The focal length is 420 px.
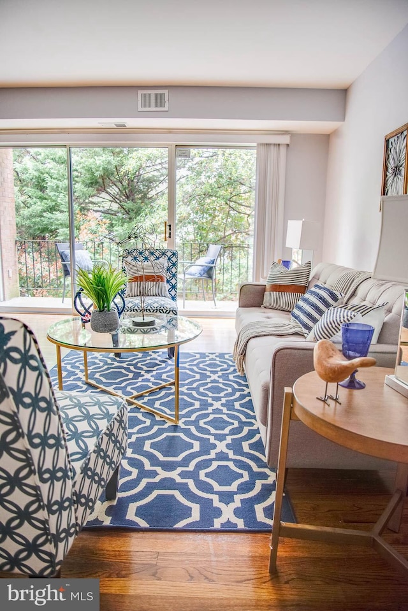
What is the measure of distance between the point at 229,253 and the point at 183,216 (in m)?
1.09

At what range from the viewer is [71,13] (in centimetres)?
284

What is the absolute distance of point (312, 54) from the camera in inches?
135

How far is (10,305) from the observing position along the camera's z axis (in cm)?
557

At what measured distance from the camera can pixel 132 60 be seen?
11.7 feet

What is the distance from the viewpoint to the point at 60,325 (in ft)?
8.91

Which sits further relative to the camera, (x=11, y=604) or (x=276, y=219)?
(x=276, y=219)

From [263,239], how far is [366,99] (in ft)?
6.03

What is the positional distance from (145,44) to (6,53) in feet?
3.92

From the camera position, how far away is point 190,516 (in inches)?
65.3

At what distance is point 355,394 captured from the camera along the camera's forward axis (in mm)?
1326

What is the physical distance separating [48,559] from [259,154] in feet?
15.2

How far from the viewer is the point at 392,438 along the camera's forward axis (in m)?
1.03

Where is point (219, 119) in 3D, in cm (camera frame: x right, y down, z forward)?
(16, -191, 429)

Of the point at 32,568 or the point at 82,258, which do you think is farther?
the point at 82,258

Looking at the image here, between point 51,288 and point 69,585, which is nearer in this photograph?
point 69,585

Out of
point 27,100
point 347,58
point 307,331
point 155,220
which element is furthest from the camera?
point 155,220

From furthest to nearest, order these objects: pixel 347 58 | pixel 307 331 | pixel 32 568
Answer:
pixel 347 58 → pixel 307 331 → pixel 32 568

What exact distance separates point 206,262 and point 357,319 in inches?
155

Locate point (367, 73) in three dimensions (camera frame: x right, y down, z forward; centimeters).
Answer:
(141, -200, 361)

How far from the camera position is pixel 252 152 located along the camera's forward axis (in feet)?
17.2

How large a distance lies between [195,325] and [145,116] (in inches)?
102

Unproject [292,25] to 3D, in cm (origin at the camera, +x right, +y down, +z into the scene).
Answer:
(63, -198, 297)
